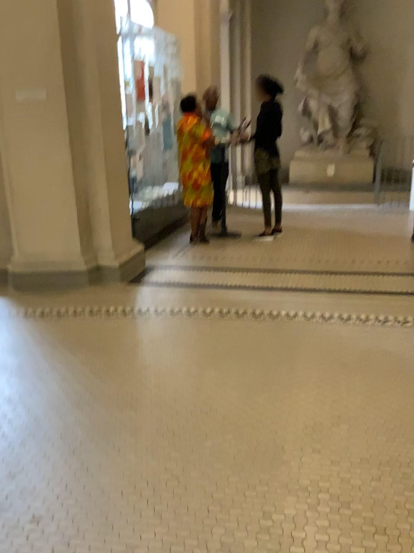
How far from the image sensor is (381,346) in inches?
142

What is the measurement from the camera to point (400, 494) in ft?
7.17

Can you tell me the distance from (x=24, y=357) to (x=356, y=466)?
2.14 m

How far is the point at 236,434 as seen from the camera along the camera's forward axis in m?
2.62

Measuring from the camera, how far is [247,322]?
407 centimetres

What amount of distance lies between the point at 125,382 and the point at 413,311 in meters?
2.13

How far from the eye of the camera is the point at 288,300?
4393 mm

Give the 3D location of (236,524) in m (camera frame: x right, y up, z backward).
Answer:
(0.11, -0.88, -2.04)

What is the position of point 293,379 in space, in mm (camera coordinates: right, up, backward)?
(476, -565, -3171)

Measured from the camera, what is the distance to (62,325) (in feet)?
13.5

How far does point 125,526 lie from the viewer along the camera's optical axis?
2.03m

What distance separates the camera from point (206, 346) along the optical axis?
3650mm

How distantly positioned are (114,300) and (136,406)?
1.82 m

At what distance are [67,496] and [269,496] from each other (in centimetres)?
78

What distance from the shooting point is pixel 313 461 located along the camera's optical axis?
7.90 feet

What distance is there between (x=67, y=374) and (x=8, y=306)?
154cm

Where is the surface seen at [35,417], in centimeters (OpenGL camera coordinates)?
(-84, -69, -281)
